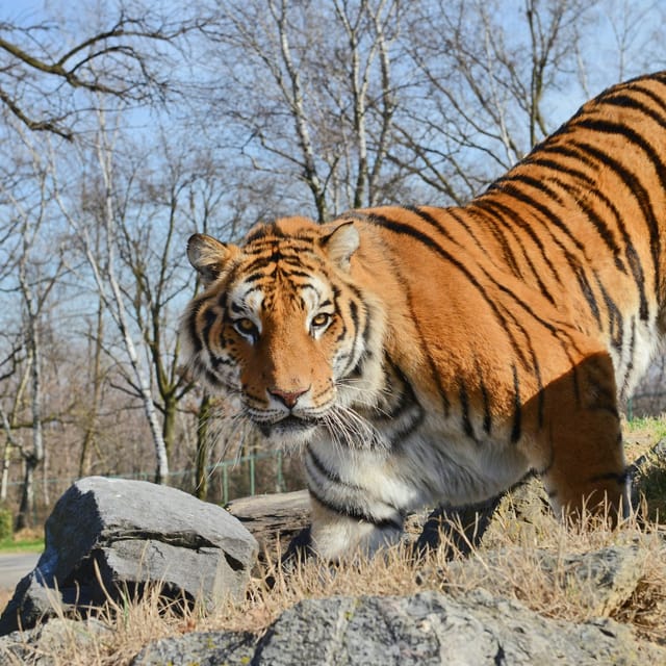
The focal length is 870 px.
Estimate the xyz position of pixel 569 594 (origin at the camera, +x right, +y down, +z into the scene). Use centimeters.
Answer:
(70, 78, 260)

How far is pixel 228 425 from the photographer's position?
3.84 metres

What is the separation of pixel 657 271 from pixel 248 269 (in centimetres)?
225

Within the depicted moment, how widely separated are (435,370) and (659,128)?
91.9 inches

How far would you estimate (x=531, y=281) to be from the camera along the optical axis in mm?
4164

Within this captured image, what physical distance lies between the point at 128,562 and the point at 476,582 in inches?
106

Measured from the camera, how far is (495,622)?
95.1 inches

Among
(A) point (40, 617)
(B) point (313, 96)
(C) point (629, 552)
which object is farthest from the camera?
(B) point (313, 96)

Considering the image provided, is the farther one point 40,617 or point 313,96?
point 313,96

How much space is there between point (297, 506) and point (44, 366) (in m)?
31.2

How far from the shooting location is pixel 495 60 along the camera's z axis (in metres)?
19.7

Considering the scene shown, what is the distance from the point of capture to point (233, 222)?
2266cm

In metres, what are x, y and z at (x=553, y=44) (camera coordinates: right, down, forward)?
(4.91, -6.45, 19.52)

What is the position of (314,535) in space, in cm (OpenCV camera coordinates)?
(-8, 93, 402)

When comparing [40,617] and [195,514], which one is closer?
[40,617]

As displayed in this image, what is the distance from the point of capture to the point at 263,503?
7918mm

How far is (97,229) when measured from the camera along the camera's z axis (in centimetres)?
2184

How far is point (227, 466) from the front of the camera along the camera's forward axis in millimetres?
23531

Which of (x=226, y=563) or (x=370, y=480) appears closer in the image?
(x=370, y=480)

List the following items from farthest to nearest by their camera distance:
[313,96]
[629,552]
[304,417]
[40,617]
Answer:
[313,96] → [40,617] → [304,417] → [629,552]

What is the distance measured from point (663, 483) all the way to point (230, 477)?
66.8 feet

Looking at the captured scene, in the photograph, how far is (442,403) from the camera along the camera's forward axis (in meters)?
3.63

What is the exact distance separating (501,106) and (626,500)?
56.5 ft
